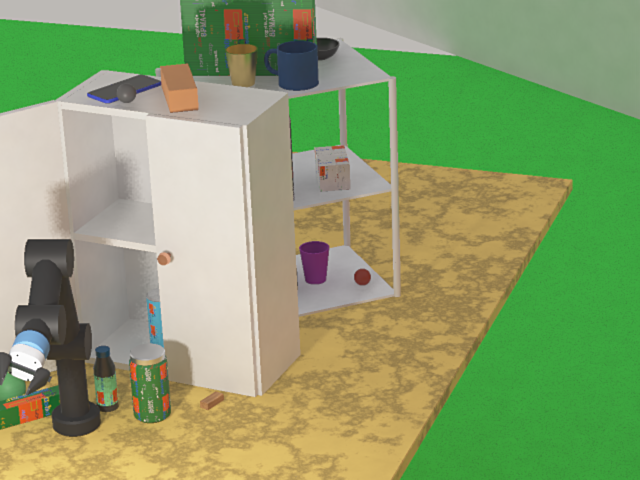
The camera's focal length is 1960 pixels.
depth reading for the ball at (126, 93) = 3.9 meters
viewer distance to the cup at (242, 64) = 4.2 meters
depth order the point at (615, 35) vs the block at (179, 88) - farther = the point at (615, 35)
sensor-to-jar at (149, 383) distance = 3.9 meters
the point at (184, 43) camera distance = 4.3 meters
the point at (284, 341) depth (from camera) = 4.1 meters
